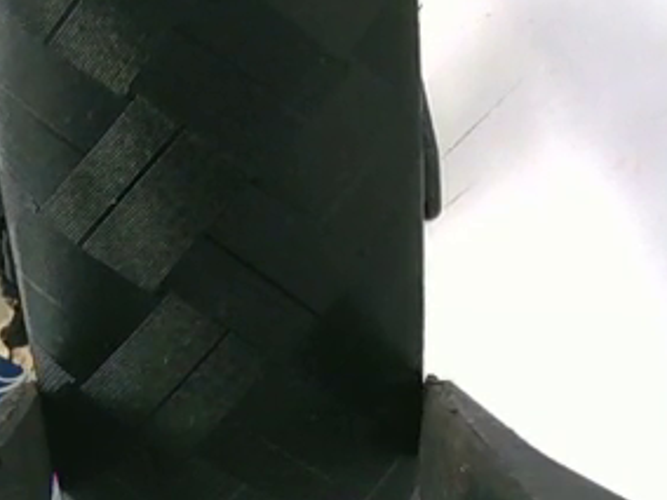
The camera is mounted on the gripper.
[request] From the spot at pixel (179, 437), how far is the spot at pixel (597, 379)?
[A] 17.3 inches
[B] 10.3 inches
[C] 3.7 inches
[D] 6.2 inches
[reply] [B]
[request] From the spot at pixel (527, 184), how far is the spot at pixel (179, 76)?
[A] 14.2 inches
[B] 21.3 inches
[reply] [A]
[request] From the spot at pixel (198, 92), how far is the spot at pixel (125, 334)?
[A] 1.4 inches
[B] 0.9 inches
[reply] [A]
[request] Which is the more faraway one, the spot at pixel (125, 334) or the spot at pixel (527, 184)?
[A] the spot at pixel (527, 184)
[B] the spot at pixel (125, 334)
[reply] [A]
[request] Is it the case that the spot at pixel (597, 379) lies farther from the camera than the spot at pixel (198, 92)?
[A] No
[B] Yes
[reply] [B]
